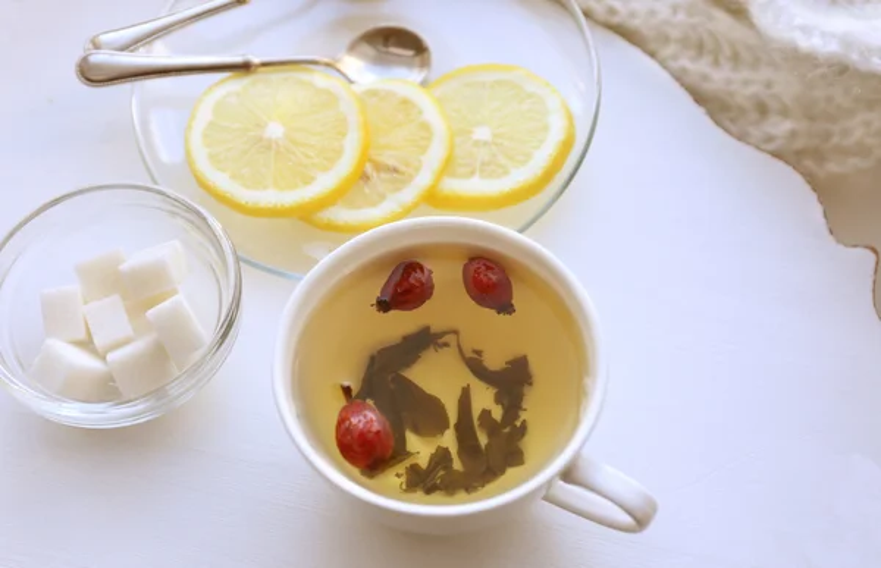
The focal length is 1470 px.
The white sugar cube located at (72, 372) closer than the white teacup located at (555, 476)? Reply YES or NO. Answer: NO
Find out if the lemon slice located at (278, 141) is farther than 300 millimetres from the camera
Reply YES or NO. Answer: YES
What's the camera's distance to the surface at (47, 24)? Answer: 522 millimetres
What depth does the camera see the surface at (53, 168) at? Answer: 489 millimetres
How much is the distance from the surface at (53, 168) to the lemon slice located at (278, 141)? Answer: 76 millimetres
